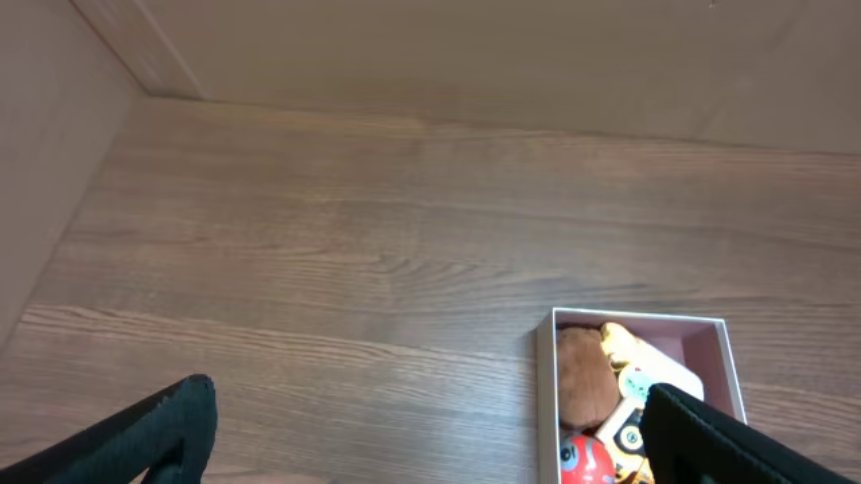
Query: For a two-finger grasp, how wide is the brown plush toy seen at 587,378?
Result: It measures about 0.064 meters.
